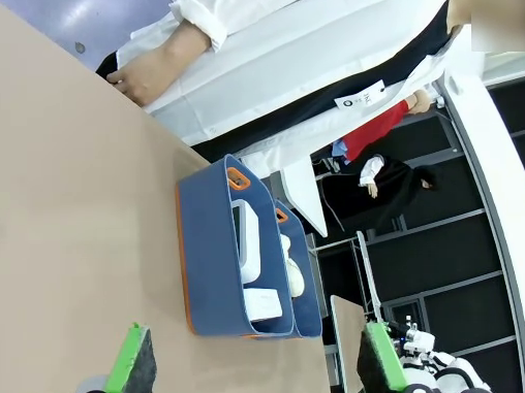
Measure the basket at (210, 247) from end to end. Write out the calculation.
Physical span: about 25.4 cm
Opposite edges: (216, 162), (243, 335)
Span in the image = sqrt((243 - 216)^2 + (335 - 162)^2) = 175 px
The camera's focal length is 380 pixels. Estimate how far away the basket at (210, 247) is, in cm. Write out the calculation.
Depth = focal length * physical span / span in the image = 380 * 25.4 / 175 = 55.2 cm
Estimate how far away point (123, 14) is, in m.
2.094
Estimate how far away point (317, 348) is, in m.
1.075
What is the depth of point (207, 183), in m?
0.553
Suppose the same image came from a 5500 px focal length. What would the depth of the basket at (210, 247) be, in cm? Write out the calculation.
Depth = focal length * physical span / span in the image = 5500 * 25.4 / 175 = 798.3 cm
